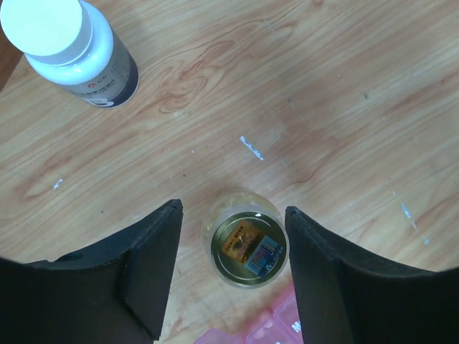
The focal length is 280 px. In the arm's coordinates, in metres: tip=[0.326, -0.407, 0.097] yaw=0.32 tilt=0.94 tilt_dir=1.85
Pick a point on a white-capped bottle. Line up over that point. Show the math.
White-capped bottle: at (66, 39)
Going straight down, the gripper lands at: (232, 209)
Gap right in the picture ≈ -0.085 m
Gap up in the picture ≈ 0.083 m
Picture right, in the arm's axes = (cos(yaw), sin(yaw)) = (cos(0.32), sin(0.32)) = (0.949, 0.315)
Picture up, in the arm's axes = (-sin(yaw), cos(yaw)) = (-0.315, 0.949)
Move = gap right · picture right + gap up · picture up = -0.085 · (0.949, 0.315) + 0.083 · (-0.315, 0.949) = (-0.107, 0.052) m
Target = tip + move = (0.326, -0.407) + (-0.107, 0.052) = (0.219, -0.355) m
Length of the move = √((-0.107)² + 0.052²) = 0.119 m
Lined up to begin with (within 0.02 m)? 0.119 ≥ 0.02, so no
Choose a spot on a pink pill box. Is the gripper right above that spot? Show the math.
Pink pill box: at (276, 326)
Going straight down, the gripper lands at: (232, 209)
Gap right in the picture ≈ 0.037 m
Gap up in the picture ≈ -0.090 m
Picture right, in the arm's axes = (cos(yaw), sin(yaw)) = (cos(0.32), sin(0.32)) = (0.949, 0.315)
Picture up, in the arm's axes = (-sin(yaw), cos(yaw)) = (-0.315, 0.949)
Move = gap right · picture right + gap up · picture up = 0.037 · (0.949, 0.315) + (-0.090) · (-0.315, 0.949) = (0.063, -0.074) m
Target = tip + move = (0.326, -0.407) + (0.063, -0.074) = (0.389, -0.481) m
Length of the move = √(0.063² + (-0.074)²) = 0.097 m
Lined up (within 0.02 m)? 0.097 ≥ 0.02, so no
